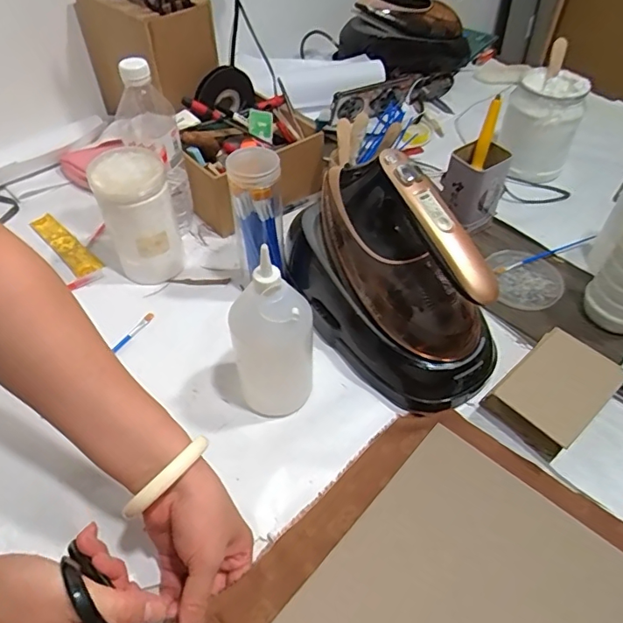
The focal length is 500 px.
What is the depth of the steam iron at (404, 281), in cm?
55.1
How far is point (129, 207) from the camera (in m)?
0.600
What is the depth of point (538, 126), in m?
0.744
